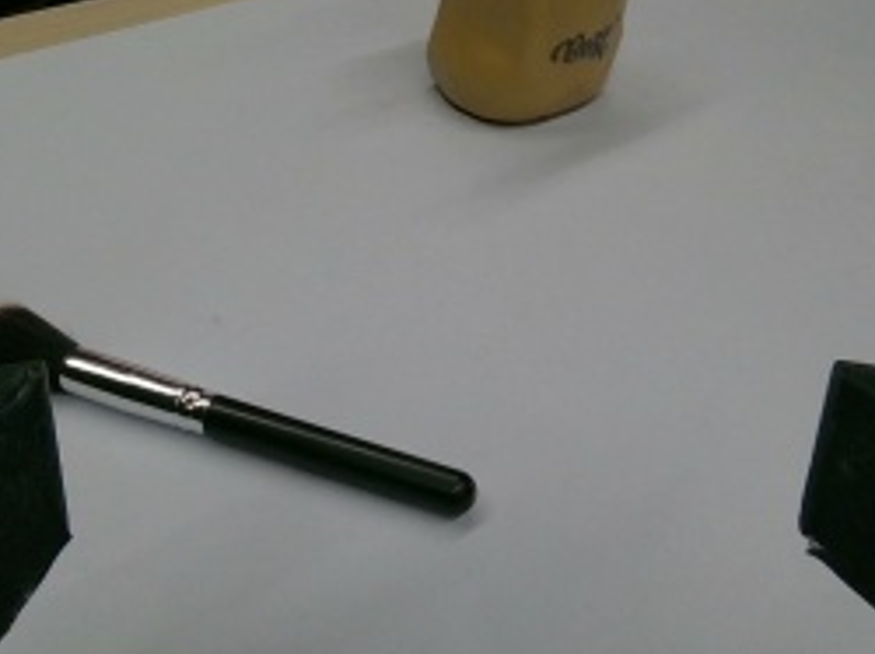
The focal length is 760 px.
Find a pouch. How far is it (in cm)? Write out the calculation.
Location: (526, 40)
Edge pixels: (428, 45), (617, 45)
Size in the image = 617 - 428 = 189 px
True size ≈ 8.0 cm
Distance = focal length * true size / size in the image = 760 * 8.0 / 189 = 32.2 cm
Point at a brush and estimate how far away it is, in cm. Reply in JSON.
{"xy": [236, 421], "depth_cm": 19.9}
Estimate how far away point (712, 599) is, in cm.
17.6
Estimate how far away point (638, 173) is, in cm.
30.6
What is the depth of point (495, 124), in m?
0.331
